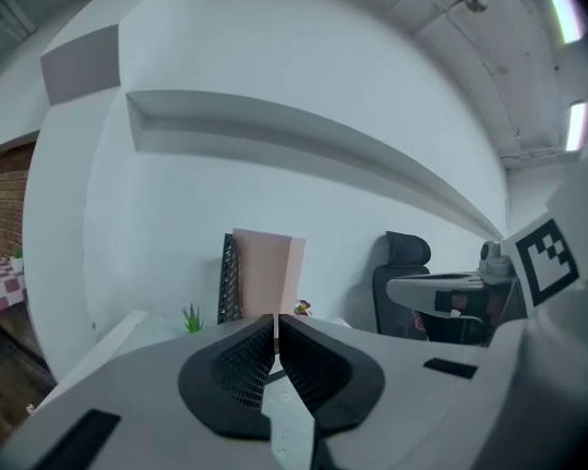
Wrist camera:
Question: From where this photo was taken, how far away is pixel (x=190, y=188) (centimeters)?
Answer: 49.1

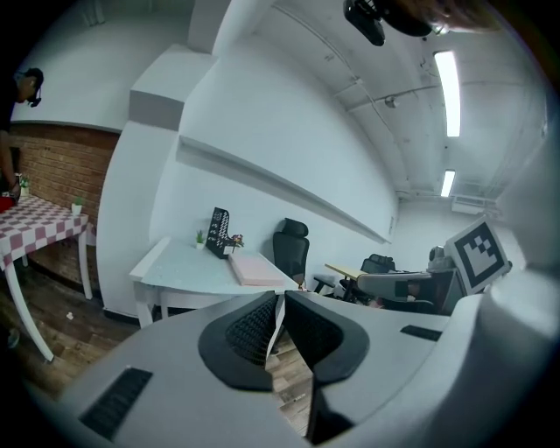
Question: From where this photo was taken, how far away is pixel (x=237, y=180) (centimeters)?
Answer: 109.3

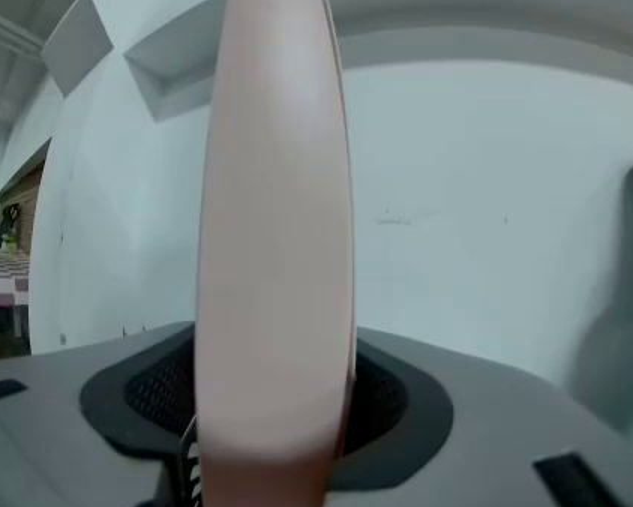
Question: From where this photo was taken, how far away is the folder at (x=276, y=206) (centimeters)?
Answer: 7.2

